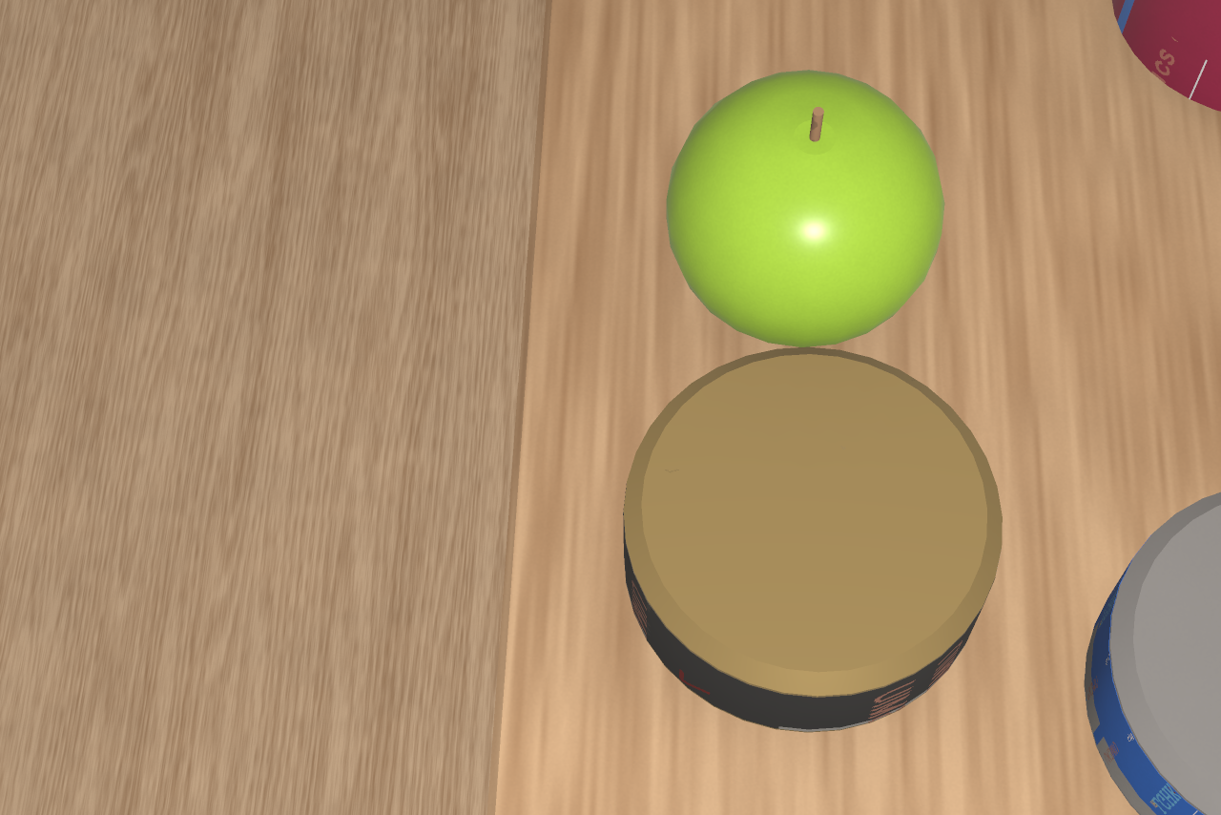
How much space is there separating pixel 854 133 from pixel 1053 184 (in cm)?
8.9

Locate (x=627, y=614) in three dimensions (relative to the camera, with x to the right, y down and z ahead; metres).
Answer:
(0.004, 0.049, 0.451)

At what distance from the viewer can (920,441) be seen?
432mm

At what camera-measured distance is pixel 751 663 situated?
41.0 cm

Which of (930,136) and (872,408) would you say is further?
(930,136)

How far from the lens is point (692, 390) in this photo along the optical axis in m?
0.44

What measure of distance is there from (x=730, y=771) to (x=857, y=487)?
0.07 metres

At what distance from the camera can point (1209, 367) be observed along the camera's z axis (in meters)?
0.48

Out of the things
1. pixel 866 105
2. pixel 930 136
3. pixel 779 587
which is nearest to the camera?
pixel 779 587

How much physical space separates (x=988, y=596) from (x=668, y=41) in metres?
0.18

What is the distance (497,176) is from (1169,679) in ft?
3.50

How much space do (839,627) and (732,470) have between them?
43 mm

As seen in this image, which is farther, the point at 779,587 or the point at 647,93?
the point at 647,93

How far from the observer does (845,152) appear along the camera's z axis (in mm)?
435

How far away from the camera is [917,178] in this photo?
442mm

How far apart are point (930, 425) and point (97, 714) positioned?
0.93 m

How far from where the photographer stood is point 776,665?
0.41 metres

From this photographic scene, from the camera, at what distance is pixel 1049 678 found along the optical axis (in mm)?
443

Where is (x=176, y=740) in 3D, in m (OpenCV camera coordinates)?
(-0.281, 0.216, 1.237)

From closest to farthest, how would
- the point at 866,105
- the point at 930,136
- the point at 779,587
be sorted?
the point at 779,587 < the point at 866,105 < the point at 930,136

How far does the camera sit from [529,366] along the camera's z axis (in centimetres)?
48.1

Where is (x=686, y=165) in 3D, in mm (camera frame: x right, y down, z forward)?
(18, -57, 451)
